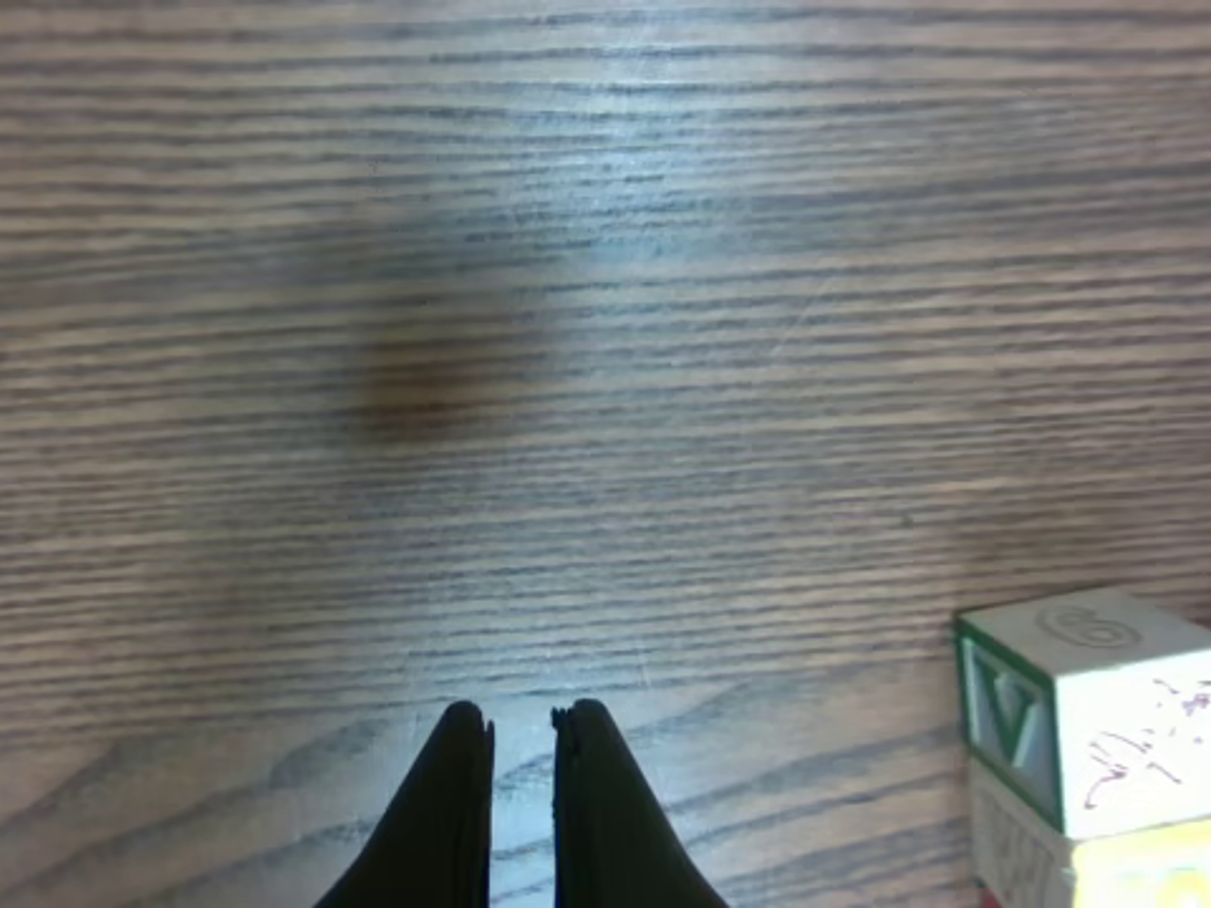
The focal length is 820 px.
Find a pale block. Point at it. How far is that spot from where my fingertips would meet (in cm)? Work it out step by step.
Where the fingertips would meet: pixel (504, 745), depth ≈ 9.5 cm
Pale block: pixel (1106, 689), depth ≈ 12.8 cm
Ahead = object depth - fingertip depth = 12.8 - 9.5 = 3.3 cm
Right of the fingertips ≈ 9.5 cm
Down from the fingertips ≈ 0.3 cm
Total distance = √(ahead² + right² + down²) = √(3.3² + 9.5² + 0.3²) = 10.1 cm
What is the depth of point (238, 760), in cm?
15.7
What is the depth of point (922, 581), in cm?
15.6
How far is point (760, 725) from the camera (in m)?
0.160
